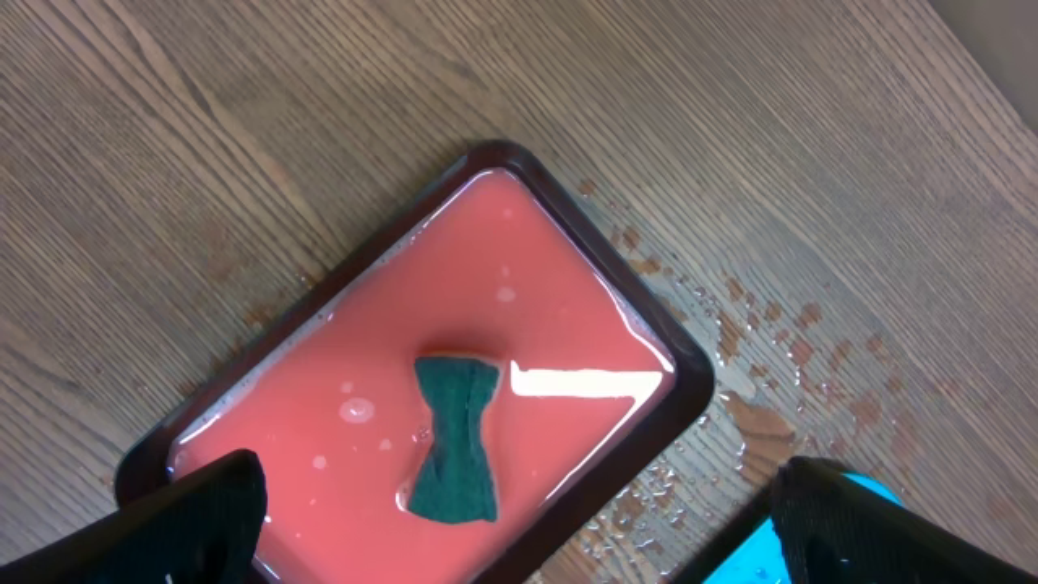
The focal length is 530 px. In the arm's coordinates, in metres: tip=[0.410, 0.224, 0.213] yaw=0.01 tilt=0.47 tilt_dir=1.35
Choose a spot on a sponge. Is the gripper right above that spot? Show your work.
Sponge: at (451, 495)
Going straight down, the gripper lands at: (477, 357)
Gap right in the image ≈ -0.014 m
Gap up in the image ≈ -0.073 m
Image right, in the arm's axes = (cos(yaw), sin(yaw)) = (cos(0.01), sin(0.01)) = (1.000, 0.010)
Image up, in the arm's axes = (-sin(yaw), cos(yaw)) = (-0.010, 1.000)
Move = gap right * image right + gap up * image up = -0.014 * (1.000, 0.010) + (-0.073) * (-0.010, 1.000) = (-0.013, -0.073) m
Goal = tip + move = (0.410, 0.224) + (-0.013, -0.073) = (0.397, 0.151) m
Distance to move = sqrt((-0.013)^2 + (-0.073)^2) = 0.074 m
Lined up (within 0.02 m)? 0.074 >= 0.02, so no
